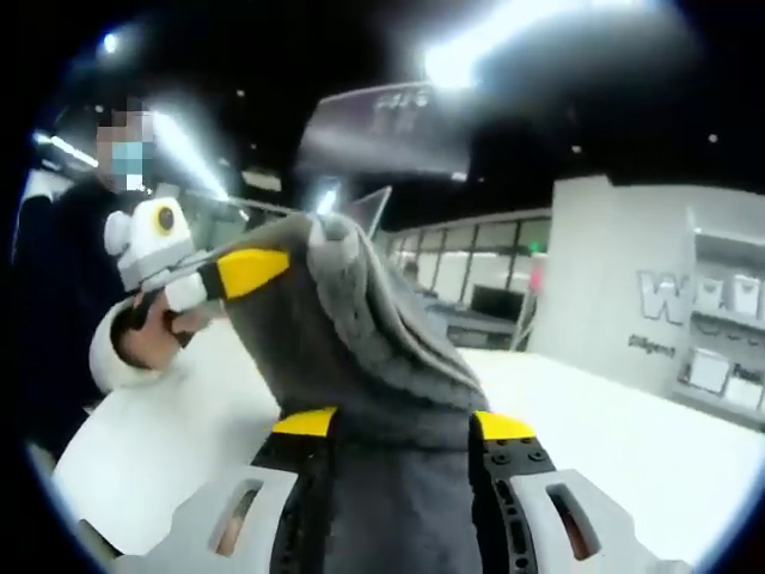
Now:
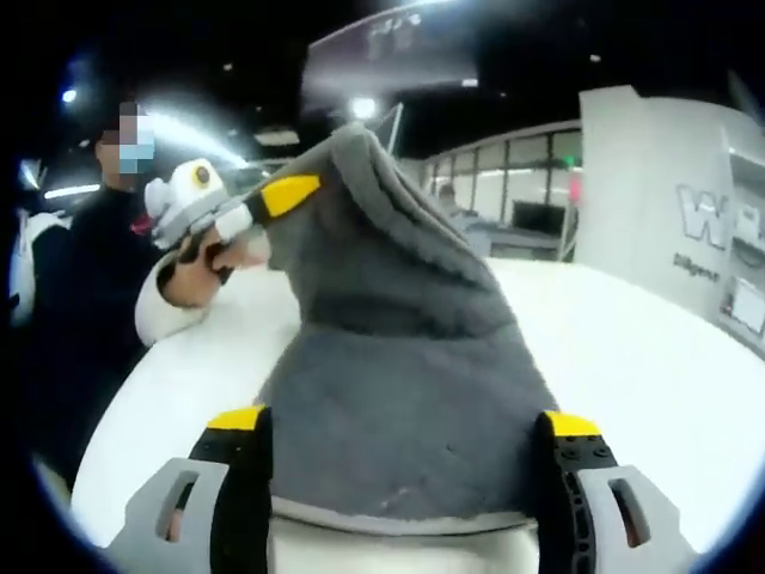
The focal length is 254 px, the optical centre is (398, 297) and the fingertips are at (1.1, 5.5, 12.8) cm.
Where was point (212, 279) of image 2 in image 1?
[170, 341]
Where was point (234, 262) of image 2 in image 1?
[194, 328]
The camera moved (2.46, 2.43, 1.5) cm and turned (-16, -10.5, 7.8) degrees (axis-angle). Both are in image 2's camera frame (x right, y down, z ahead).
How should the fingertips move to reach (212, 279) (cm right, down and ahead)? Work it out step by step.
Match in image 1: (170, 341)
Lens distortion: too large to triangulate
Depth by eye ~ 23.4 cm
Right of the camera ~ -21.5 cm
Down from the camera ~ -2.2 cm
From the fingertips = (right, down, depth) - fingertips = (-21.5, -2.2, 23.4) - (1.1, 5.5, 12.8) = (-22.6, -7.7, 10.6) cm
Between the fingers? no
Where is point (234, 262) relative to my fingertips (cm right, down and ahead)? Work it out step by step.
Match in image 1: (194, 328)
Lens distortion: too large to triangulate
Depth by eye ~ 23.7 cm
Right of the camera ~ -18.1 cm
Down from the camera ~ -3.9 cm
From the fingertips = (right, down, depth) - fingertips = (-18.1, -3.9, 23.7) - (1.1, 5.5, 12.8) = (-19.2, -9.4, 10.9) cm
Between the fingers? no
